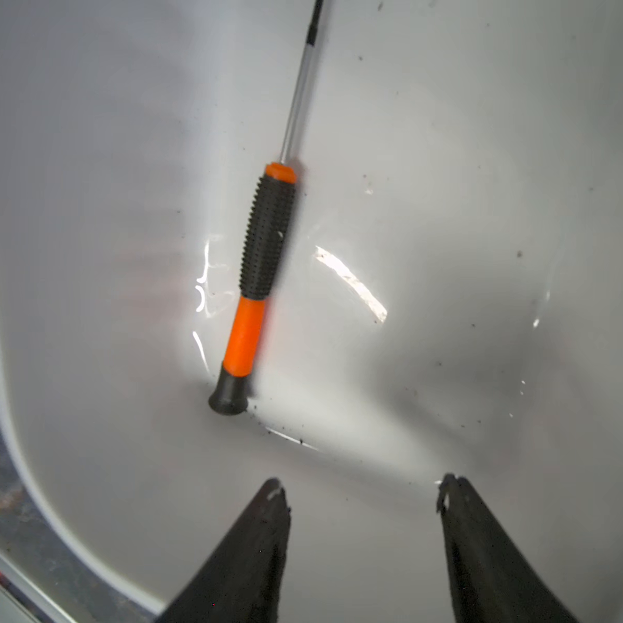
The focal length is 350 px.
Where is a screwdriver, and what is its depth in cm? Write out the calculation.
Position in the image: (275, 187)
Edge pixels: (253, 203), (291, 211)
Span in the image = sqrt((291 - 253)^2 + (211 - 203)^2) = 39 px
Real span ≈ 1.3 cm
Depth = focal length * real span / span in the image = 350 * 1.3 / 39 = 11.7 cm
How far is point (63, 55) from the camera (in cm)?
9.2
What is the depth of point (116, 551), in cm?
10.8
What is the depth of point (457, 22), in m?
0.110
